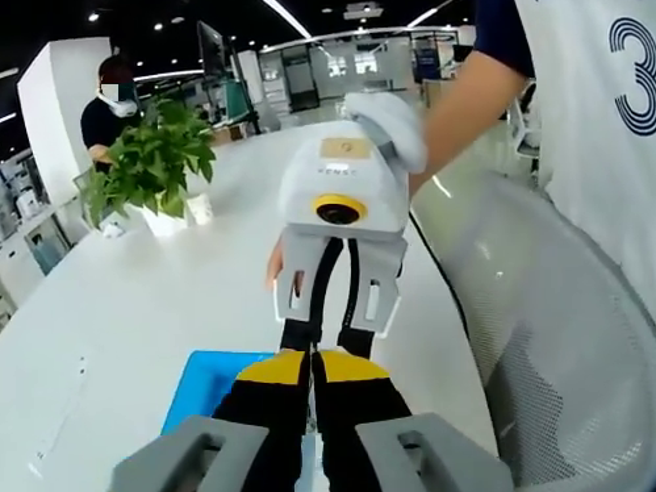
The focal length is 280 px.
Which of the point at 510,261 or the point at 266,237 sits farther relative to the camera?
the point at 266,237

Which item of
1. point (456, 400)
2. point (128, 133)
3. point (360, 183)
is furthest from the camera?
point (128, 133)

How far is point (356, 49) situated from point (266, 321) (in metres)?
6.17

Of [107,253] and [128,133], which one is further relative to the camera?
[107,253]

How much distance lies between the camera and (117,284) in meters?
0.51

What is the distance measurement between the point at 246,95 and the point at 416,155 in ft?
6.04

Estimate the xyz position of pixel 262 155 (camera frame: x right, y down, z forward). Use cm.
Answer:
(-29.5, -40.5, 118.3)

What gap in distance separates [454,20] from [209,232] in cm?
665.0

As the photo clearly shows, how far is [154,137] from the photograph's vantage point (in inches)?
20.64

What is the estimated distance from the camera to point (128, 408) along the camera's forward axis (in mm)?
258

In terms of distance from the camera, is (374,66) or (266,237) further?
(374,66)

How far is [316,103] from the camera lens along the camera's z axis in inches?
213.26

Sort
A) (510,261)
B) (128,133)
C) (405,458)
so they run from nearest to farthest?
(405,458) → (510,261) → (128,133)

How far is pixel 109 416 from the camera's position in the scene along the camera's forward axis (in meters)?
0.24

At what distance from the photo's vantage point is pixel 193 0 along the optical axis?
2.34m

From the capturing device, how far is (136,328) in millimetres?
388

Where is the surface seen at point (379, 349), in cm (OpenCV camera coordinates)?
(6.3, 12.5, 31.8)

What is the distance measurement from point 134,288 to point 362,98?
1.907 feet

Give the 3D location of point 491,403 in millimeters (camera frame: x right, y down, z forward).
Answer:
(181, 175, 231)

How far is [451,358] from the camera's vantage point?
28.3 cm

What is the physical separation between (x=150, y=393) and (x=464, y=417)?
1.257 feet

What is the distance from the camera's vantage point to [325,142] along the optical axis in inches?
5.37

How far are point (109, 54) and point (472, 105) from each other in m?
4.03
